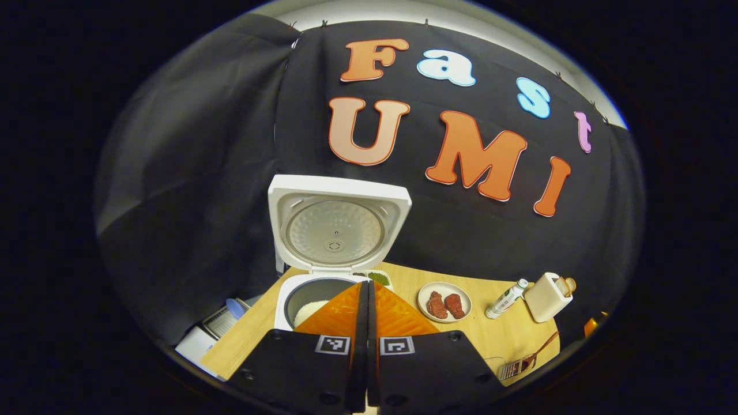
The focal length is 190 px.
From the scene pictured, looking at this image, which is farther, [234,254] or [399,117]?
[234,254]

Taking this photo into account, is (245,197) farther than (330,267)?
Yes

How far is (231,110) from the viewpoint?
443 mm

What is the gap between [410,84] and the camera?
0.526 m

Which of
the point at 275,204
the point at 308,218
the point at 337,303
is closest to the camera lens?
the point at 337,303

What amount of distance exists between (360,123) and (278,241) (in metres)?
0.576

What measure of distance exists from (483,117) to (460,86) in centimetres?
15.8

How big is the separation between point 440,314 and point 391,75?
96.3cm

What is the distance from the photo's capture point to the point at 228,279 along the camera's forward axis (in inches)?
25.17

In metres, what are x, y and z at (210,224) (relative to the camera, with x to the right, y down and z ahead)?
(-0.606, 0.065, 0.509)

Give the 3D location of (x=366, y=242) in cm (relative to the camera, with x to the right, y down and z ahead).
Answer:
(-0.5, 7.9, 38.0)

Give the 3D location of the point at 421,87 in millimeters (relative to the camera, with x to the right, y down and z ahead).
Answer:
(194, -510, 520)

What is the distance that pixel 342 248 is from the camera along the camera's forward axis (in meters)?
0.383

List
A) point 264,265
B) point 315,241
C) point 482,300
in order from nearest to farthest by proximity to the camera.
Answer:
point 315,241 < point 482,300 < point 264,265

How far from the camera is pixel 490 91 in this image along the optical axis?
435 mm

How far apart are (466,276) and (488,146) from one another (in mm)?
633

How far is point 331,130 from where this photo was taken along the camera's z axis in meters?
0.699

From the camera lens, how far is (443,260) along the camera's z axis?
0.729 metres

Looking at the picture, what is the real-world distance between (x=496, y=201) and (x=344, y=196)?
58.3cm

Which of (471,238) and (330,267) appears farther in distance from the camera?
(471,238)

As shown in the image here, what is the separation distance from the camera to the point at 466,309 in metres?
0.461

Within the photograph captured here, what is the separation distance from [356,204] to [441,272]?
65.5 centimetres

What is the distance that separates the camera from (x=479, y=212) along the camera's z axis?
0.610 metres
